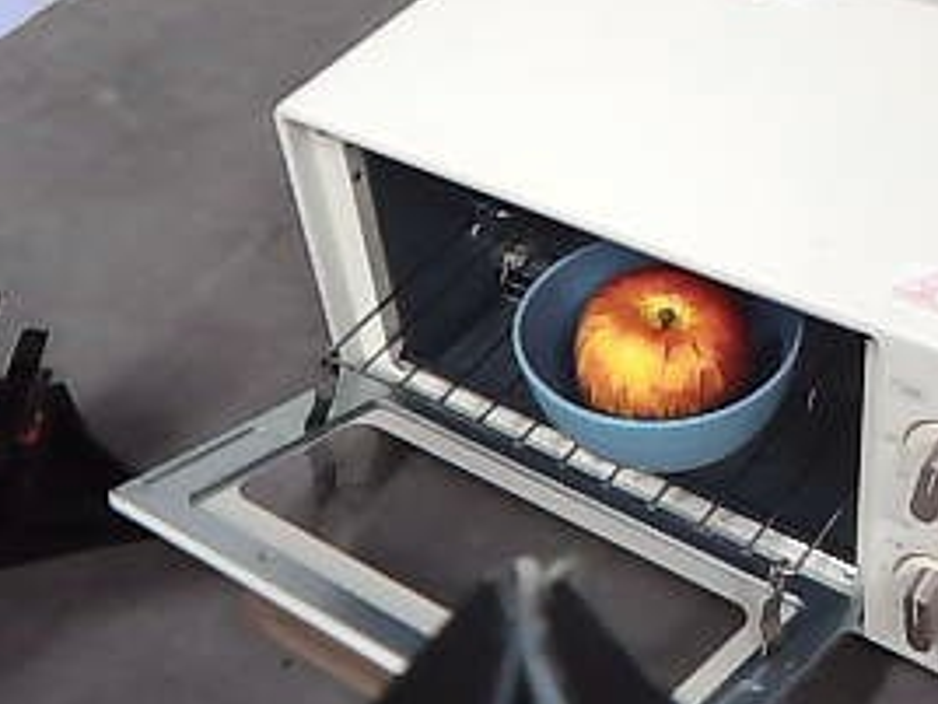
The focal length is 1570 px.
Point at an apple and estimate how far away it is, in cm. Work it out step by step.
Position in the image: (659, 352)
Endpoints: (575, 343), (750, 343)
Apparent size = 750 - 575 = 175 px
Real size ≈ 7.3 cm
Depth = focal length * real size / apparent size = 1570 * 7.3 / 175 = 65.5 cm
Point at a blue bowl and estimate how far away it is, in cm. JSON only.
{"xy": [652, 443], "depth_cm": 64.1}
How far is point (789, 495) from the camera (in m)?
0.687
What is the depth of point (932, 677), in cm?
68.1
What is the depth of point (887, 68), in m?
0.672
